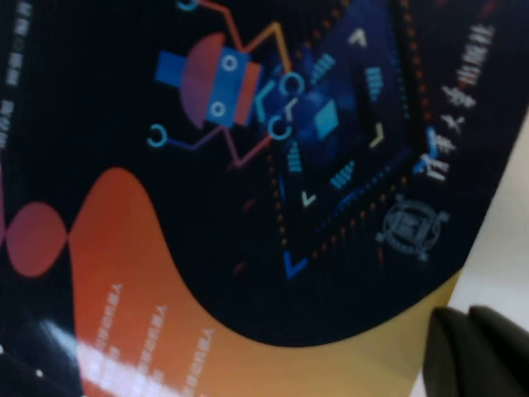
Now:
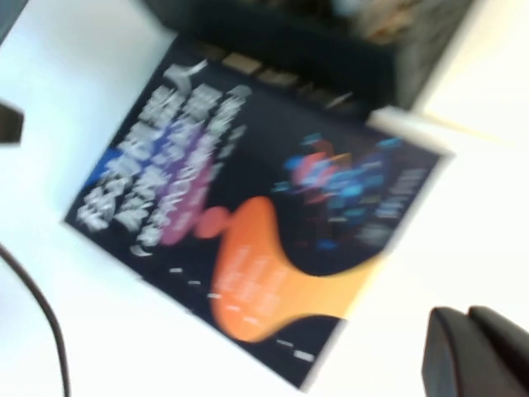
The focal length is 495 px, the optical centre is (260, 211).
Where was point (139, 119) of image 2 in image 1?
out of view
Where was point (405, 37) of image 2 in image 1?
out of view
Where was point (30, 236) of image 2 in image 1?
out of view
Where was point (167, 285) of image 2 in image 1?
out of view
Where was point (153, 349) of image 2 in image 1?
out of view
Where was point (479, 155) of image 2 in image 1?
out of view
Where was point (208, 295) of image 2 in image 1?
out of view
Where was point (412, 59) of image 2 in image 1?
out of view
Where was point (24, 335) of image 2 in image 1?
out of view
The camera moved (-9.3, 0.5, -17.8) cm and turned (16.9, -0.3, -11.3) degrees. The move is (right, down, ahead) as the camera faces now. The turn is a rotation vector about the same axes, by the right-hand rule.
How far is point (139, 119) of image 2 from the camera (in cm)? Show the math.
In image 1: out of view, so can't triangulate
Depth ≈ 41.3 cm
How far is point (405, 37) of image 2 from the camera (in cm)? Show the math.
In image 1: out of view, so can't triangulate
Depth ≈ 28.1 cm
